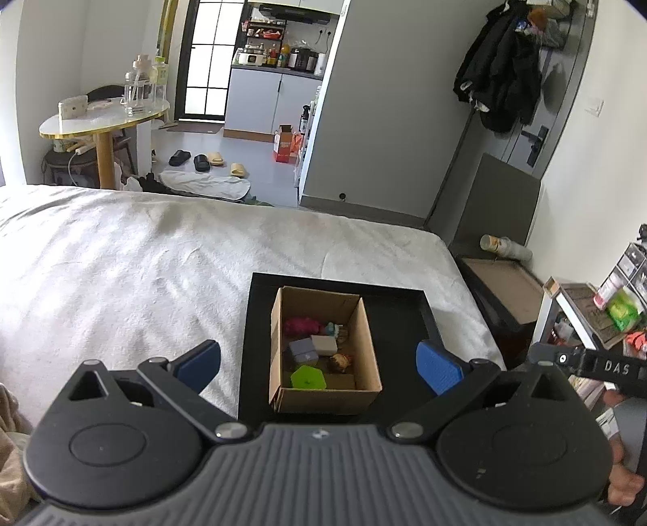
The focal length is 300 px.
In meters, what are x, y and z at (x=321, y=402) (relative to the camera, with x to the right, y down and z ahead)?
(0.003, 0.201, 0.427)

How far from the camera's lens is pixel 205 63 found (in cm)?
265.7

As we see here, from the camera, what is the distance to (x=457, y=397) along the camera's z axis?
7.1 centimetres

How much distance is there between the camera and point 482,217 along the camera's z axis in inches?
42.62

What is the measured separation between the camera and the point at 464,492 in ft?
0.13

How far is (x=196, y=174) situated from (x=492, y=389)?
2.28 m

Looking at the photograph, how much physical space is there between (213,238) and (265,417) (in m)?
0.52

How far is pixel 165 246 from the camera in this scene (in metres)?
0.73

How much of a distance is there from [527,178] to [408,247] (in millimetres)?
698

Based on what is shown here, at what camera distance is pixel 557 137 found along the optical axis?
3.055 ft

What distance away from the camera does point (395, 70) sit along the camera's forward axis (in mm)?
1444

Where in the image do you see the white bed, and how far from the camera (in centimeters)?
[141,262], 65.9 centimeters

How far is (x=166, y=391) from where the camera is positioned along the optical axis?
0.233 ft

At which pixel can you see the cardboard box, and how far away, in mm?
(325, 348), 544 mm

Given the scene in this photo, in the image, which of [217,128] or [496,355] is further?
[217,128]

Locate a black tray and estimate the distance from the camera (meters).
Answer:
[424, 307], 0.712 meters

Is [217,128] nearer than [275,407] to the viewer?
No

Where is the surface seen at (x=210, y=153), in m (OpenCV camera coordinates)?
(-0.927, -0.995, 2.307)

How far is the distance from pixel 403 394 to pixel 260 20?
3.49 m

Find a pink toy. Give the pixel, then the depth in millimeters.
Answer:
(299,324), 564 millimeters

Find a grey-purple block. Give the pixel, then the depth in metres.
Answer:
[303, 351], 0.510 metres

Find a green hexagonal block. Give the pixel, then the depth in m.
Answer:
(307,377), 0.458 m

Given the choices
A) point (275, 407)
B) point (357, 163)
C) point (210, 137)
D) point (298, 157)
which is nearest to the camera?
point (275, 407)
